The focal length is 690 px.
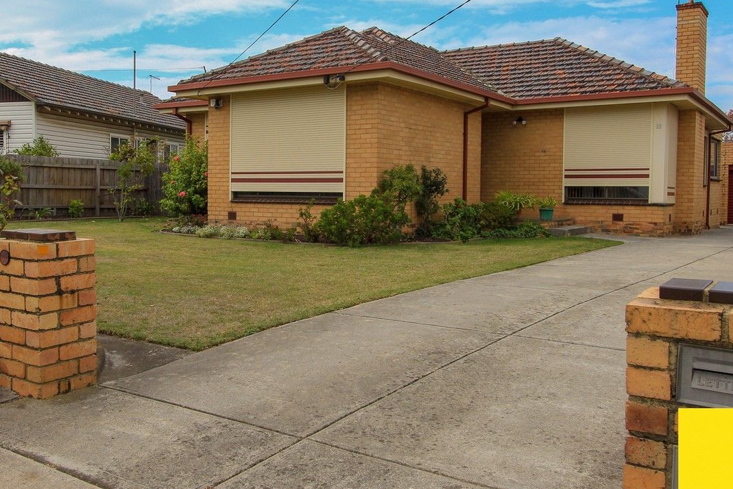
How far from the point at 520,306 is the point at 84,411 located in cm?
437

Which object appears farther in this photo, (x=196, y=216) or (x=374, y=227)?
(x=196, y=216)

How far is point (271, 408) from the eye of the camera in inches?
157

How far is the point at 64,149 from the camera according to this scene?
77.2ft

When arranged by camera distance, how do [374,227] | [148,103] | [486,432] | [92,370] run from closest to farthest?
[486,432], [92,370], [374,227], [148,103]

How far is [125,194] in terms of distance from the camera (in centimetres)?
2083

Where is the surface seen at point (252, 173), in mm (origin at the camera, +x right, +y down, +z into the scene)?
(-2476, -1550, 14761)

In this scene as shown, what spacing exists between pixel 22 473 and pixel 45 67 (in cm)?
2789

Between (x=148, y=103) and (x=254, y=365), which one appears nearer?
(x=254, y=365)

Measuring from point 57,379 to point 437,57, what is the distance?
1671cm

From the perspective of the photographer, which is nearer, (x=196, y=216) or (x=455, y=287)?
(x=455, y=287)

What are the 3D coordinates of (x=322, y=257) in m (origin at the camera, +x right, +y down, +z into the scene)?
(-0.70, 0.20, 10.90)

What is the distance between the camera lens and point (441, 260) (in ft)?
34.5

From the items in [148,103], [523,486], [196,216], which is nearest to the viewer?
[523,486]

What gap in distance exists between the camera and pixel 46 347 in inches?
159

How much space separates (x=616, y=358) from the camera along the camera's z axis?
5.11 metres

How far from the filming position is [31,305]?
13.2 ft

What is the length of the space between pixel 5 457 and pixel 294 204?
11.1m

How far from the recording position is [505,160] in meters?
18.6

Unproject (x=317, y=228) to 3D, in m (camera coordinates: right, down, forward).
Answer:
(-0.94, -0.30, 13.15)

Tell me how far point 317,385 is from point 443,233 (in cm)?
1032

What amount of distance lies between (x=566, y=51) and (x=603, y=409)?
1732 cm

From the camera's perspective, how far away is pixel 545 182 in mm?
18098
